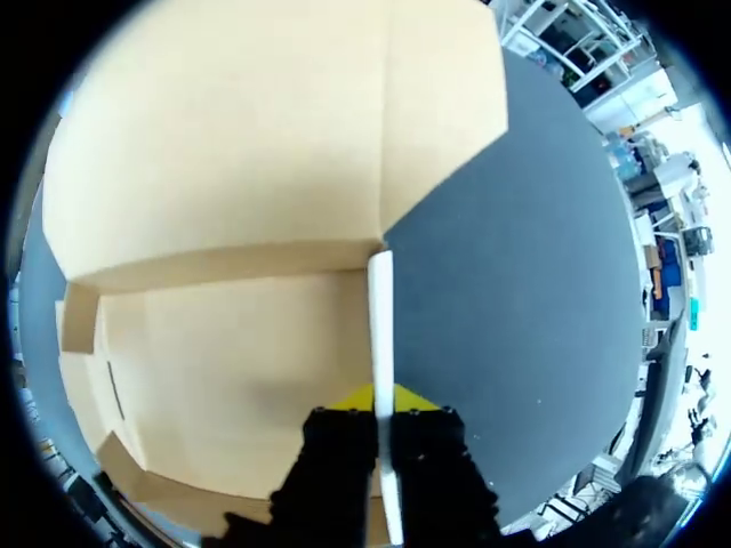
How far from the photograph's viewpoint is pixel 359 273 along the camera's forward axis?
10.7 cm

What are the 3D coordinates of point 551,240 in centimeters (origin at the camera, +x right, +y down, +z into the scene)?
(13.4, -4.2, 15.3)

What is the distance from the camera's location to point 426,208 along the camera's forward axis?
0.129 m

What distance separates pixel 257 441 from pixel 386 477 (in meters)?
0.078

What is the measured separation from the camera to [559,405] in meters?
0.145

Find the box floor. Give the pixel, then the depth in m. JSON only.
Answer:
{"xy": [227, 354], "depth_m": 0.103}

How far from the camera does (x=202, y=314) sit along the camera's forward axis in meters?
0.101

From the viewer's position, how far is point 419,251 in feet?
0.414

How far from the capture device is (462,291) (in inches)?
5.12

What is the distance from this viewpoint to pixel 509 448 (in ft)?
0.431

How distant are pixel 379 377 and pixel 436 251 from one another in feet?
0.260

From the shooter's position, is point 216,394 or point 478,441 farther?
point 478,441

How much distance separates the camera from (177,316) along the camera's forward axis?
99 millimetres

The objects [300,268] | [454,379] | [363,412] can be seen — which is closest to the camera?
[363,412]

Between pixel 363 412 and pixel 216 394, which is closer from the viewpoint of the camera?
pixel 363 412

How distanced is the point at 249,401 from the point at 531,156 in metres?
0.281

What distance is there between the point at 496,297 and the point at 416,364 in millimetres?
64

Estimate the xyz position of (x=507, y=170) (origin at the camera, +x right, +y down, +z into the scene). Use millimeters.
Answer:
(97, -95, 149)
